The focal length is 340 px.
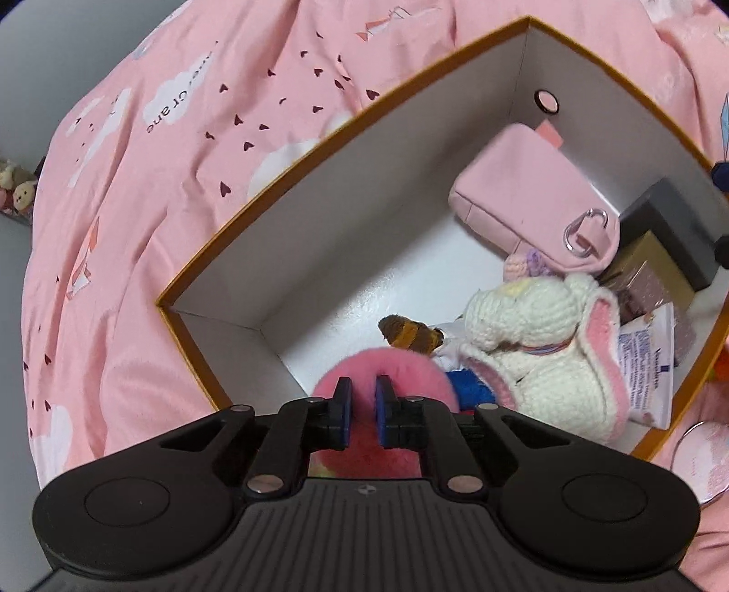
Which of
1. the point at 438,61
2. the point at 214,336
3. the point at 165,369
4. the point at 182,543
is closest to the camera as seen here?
the point at 182,543

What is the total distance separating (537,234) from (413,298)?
0.326 feet

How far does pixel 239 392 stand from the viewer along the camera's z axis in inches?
6.52

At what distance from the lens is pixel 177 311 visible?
169mm

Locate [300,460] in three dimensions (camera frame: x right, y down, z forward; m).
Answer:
(-0.015, 0.036, 0.070)

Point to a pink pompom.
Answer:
(410, 369)

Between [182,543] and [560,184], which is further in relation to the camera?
[560,184]

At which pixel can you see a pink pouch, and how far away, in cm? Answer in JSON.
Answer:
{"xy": [524, 191], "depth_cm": 20.4}

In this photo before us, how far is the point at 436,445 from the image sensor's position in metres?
0.076

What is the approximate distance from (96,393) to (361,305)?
0.264 metres

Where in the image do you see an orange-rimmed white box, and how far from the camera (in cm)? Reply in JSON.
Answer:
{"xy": [365, 205], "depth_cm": 22.3}

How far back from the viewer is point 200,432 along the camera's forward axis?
0.080 m

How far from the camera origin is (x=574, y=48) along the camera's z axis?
0.463 ft

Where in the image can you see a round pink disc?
[702,460]

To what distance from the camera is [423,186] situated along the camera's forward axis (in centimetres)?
25.5

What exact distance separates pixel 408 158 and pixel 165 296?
171 millimetres

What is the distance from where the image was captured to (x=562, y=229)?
0.636 ft

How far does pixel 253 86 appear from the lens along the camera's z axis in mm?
320

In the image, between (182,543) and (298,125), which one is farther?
(298,125)

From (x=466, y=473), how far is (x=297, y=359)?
20.4cm

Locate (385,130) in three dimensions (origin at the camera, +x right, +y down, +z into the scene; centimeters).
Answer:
(1.1, -9.6, 17.2)

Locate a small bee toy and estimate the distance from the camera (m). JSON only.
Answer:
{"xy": [408, 334], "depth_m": 0.174}

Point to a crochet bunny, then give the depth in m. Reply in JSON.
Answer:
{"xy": [538, 355], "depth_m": 0.160}
